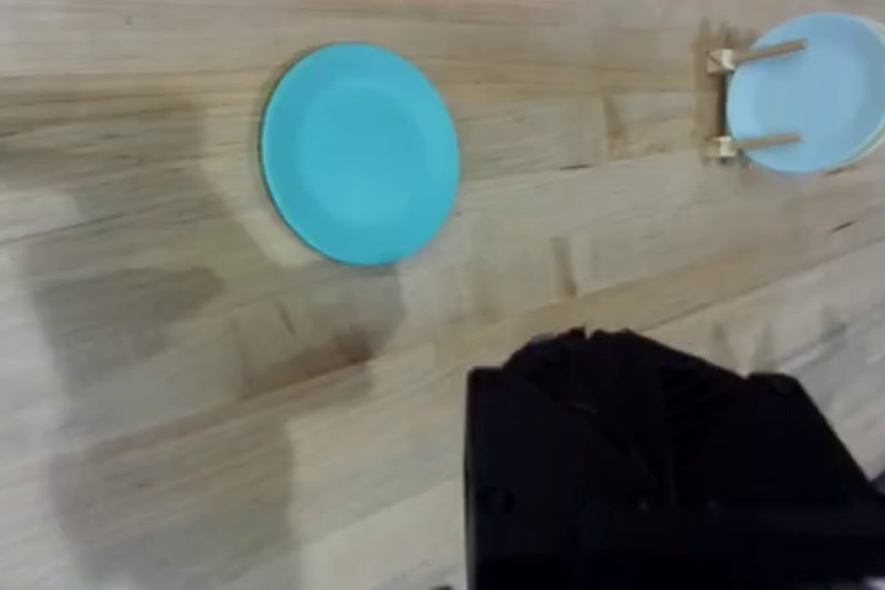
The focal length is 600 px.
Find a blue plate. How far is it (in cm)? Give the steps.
Position in the image: (358, 129)
Edge pixels: (360, 45), (360, 262)
Size in the image = 262 - 45 = 217 px
True size: about 11.3 cm
Depth = focal length * true size / size in the image = 600 * 11.3 / 217 = 31.2 cm
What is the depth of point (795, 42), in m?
0.444
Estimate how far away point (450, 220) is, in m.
0.362
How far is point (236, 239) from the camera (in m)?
0.293
